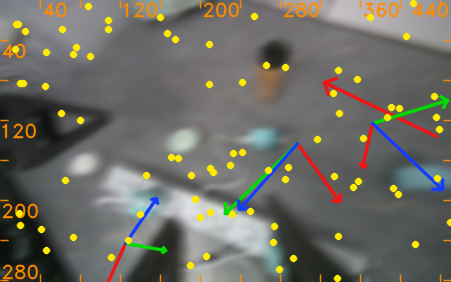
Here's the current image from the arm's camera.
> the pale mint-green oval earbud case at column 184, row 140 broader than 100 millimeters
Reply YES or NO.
NO
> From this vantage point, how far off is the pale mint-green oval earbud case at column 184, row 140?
Measured from the camera, the pale mint-green oval earbud case at column 184, row 140 is 329 millimeters away.
